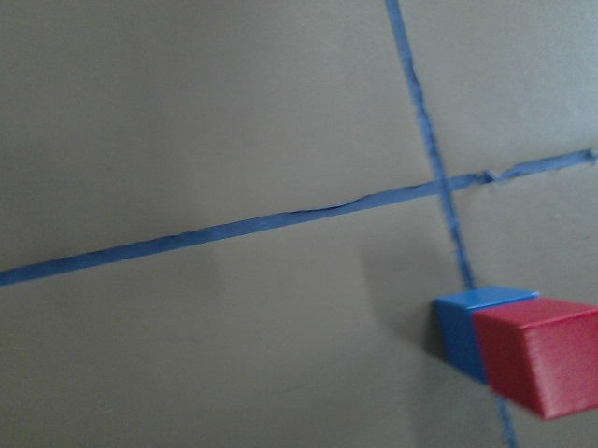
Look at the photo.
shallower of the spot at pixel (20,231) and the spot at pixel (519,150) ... spot at pixel (20,231)
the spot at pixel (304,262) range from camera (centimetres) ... 30.2
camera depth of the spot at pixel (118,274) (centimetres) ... 28.8
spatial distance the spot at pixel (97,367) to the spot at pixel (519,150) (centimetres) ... 33.5
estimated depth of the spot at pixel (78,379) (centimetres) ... 28.1
